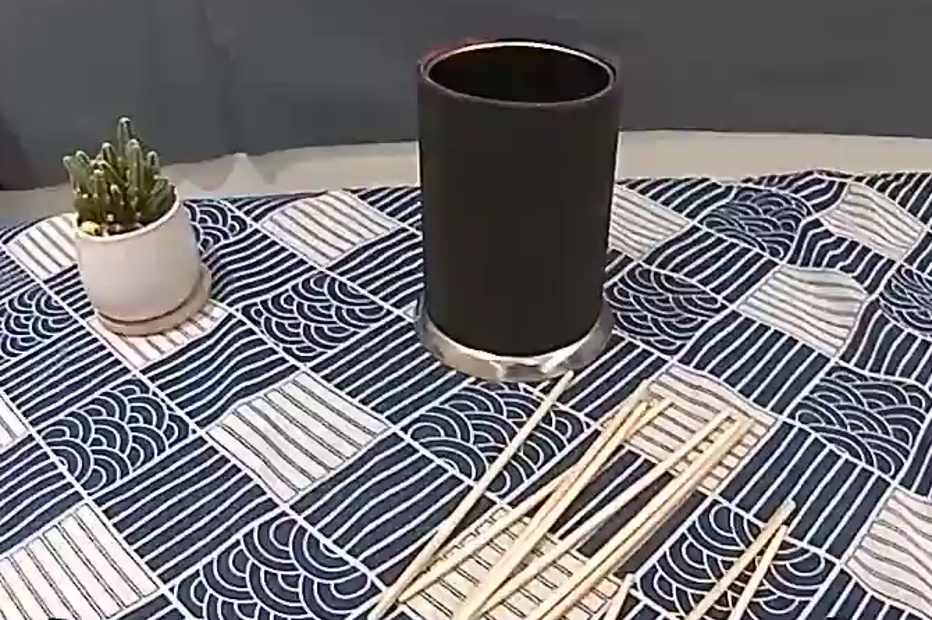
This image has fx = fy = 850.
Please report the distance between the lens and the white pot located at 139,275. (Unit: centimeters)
48.3
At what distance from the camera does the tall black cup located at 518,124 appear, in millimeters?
380
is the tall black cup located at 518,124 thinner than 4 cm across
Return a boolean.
False
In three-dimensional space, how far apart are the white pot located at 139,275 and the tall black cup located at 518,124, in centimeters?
24.5
